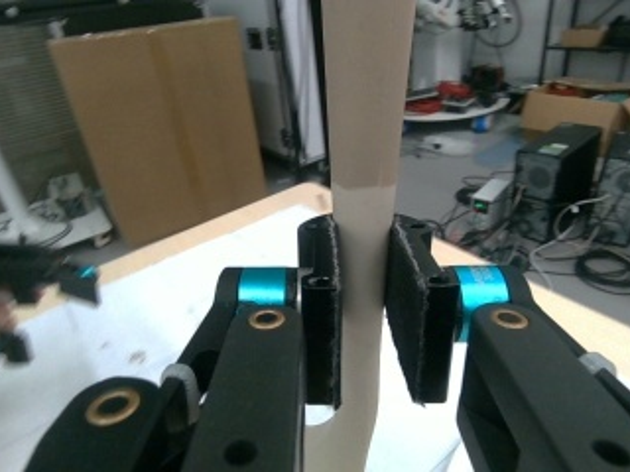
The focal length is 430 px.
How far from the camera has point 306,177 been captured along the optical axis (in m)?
1.814

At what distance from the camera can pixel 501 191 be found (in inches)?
68.99

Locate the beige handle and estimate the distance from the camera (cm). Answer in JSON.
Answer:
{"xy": [363, 197], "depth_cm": 8.9}

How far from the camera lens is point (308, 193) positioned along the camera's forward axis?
81.0cm

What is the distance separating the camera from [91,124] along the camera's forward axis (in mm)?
1764

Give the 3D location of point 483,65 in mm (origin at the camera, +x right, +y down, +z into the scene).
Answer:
(1244, -1258, 3138)

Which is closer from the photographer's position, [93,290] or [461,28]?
[93,290]

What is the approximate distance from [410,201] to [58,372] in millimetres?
1913

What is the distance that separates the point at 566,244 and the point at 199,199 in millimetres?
1639

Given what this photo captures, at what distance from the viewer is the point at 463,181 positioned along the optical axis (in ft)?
7.535

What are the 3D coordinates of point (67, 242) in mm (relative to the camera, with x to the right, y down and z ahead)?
(-1113, 31, 1925)

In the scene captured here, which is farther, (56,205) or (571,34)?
(571,34)

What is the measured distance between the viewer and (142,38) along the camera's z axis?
1.740 meters

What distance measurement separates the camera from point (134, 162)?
1.908m

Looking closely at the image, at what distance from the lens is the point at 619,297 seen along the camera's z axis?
1.382 meters

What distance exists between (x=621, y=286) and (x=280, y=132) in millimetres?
1764

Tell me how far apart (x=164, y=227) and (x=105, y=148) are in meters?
0.453

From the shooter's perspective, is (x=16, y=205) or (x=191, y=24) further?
(x=16, y=205)
